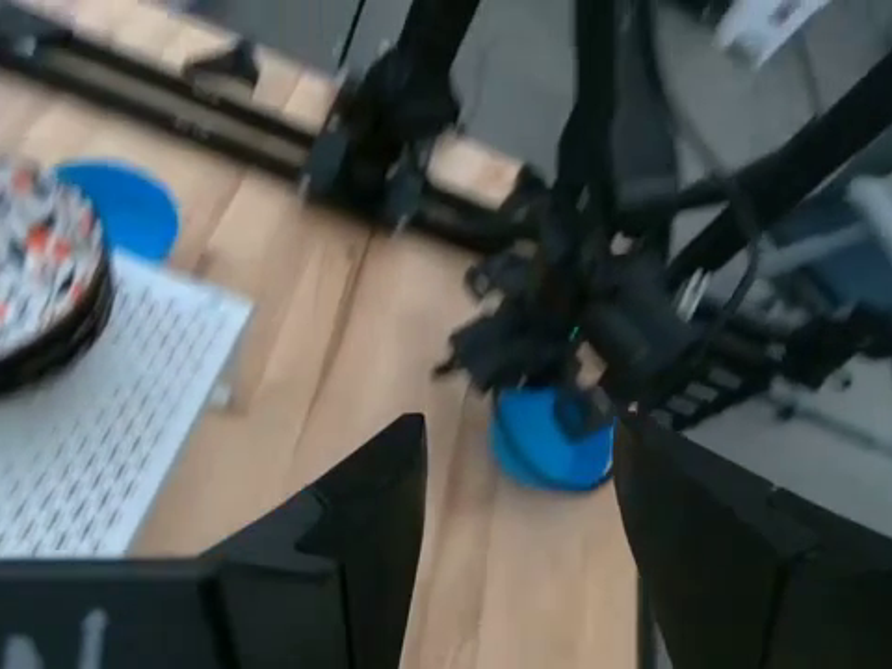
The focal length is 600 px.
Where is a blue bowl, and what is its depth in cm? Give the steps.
Location: (127, 194)
Edge pixels: (96, 160), (168, 255)
Span in pixels = √((168 - 96)² + (255 - 160)²) = 119 px
True span ≈ 10.3 cm
Distance = focal length · true span / span in pixels = 600 · 10.3 / 119 = 51.9 cm
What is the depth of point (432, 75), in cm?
52.4
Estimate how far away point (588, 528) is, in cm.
57.4
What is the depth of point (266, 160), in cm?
62.9
